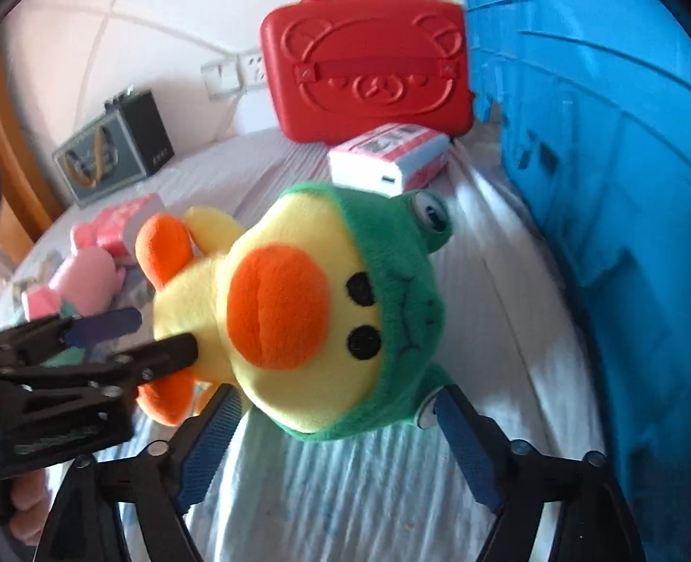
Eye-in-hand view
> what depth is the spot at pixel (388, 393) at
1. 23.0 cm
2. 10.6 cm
2.
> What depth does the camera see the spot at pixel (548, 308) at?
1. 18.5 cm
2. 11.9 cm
1.
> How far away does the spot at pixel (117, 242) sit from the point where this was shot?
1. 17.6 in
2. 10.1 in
2.
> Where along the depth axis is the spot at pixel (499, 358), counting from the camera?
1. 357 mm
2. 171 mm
2.
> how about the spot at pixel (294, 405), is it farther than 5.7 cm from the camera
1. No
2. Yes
2.
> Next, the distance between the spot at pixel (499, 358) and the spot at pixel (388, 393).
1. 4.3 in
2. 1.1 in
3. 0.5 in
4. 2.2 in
1.
